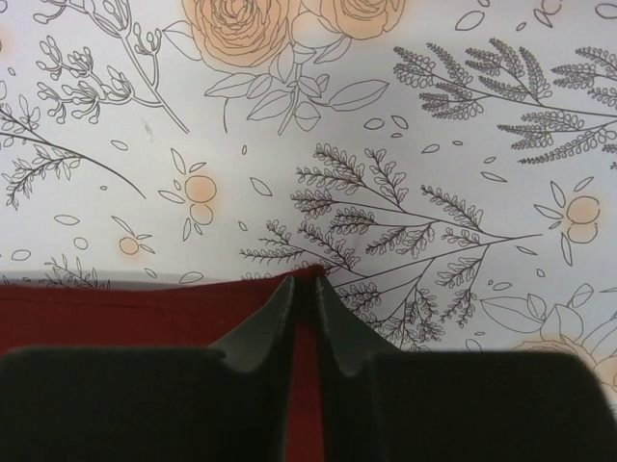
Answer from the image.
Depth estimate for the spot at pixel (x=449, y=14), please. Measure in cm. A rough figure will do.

I'd estimate 12 centimetres.

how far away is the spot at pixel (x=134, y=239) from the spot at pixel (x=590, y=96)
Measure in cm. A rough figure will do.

Estimated: 17 centimetres.

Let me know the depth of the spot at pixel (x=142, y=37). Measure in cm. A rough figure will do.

Maybe 13 centimetres.

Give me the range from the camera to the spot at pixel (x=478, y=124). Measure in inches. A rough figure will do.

5 inches.

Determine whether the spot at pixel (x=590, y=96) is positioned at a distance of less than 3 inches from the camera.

Nope.

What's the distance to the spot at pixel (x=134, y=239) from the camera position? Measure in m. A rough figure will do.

Close to 0.16 metres.

